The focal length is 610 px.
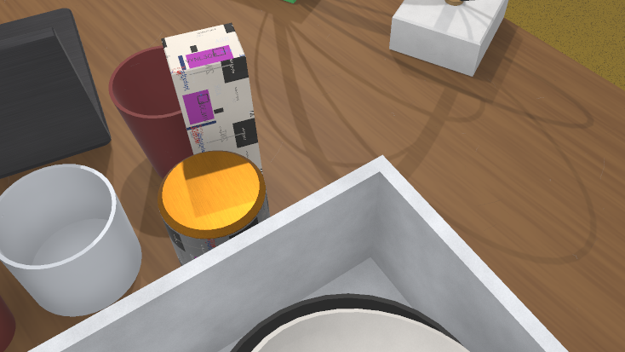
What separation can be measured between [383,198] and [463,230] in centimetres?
12.8

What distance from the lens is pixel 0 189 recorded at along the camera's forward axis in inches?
22.07

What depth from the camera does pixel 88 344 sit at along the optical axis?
35.4 centimetres

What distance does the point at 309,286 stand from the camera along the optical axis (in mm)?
477

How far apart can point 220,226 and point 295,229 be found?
49 mm

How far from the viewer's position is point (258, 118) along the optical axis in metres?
0.60

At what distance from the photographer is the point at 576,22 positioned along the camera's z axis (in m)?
1.69

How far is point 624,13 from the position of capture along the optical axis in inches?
67.21

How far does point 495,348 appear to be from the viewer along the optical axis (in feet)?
1.27

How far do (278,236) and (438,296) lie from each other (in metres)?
0.12

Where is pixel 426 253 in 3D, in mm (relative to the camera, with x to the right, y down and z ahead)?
(76, 52, 410)

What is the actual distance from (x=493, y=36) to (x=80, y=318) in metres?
0.50

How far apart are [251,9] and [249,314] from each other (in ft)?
1.28

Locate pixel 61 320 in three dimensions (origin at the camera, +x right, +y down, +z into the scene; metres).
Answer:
(-0.195, 0.113, 0.483)

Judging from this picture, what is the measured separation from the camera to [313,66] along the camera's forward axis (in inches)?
25.52

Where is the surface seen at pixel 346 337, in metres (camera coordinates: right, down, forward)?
(0.020, 0.098, 0.370)

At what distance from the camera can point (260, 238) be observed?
1.259ft
